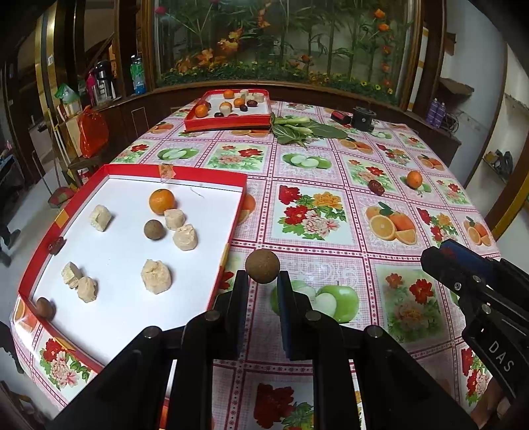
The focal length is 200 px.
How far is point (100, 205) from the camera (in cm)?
20.1
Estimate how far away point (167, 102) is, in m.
1.118
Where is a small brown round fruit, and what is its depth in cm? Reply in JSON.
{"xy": [261, 265], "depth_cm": 11.8}
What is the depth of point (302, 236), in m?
0.228
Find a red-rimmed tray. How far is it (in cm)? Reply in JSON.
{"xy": [256, 118], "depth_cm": 40.2}
